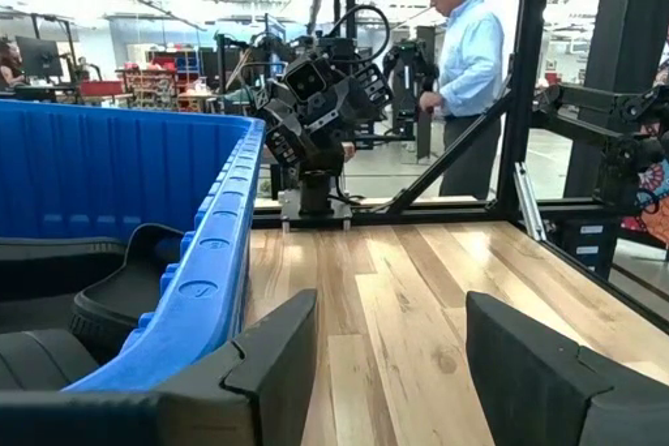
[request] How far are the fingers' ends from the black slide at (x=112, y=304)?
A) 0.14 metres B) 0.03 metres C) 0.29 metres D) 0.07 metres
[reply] C)
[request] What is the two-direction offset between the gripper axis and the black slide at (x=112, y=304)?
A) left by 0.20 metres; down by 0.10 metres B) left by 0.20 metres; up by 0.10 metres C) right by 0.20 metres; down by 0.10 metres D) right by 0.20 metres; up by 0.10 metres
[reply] A)
